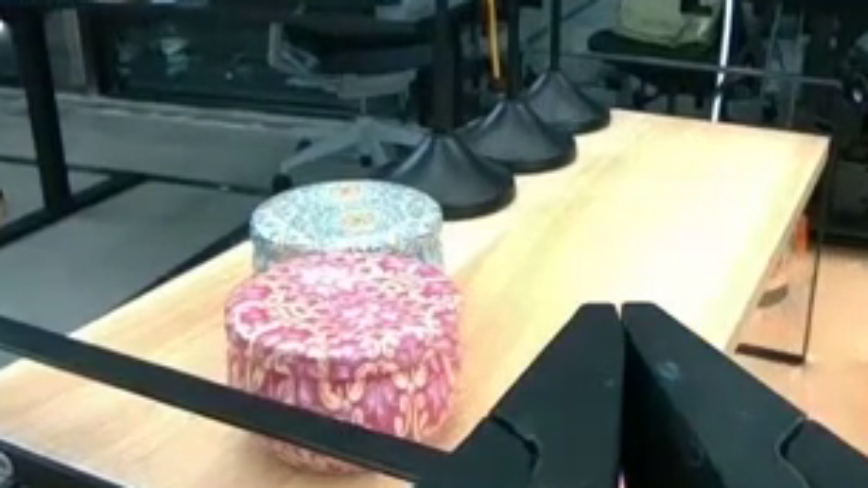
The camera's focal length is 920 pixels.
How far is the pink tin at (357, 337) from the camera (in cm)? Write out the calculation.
Physical size ≈ 5.9 cm
Endpoints: (228, 312), (456, 357)
Apparent size = √((456 - 228)² + (357 - 312)²) = 232 px
Depth = focal length × physical size / apparent size = 920 × 5.9 / 232 = 23.4 cm
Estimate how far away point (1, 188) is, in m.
3.051
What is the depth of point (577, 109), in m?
0.550
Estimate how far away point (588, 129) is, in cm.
55.0
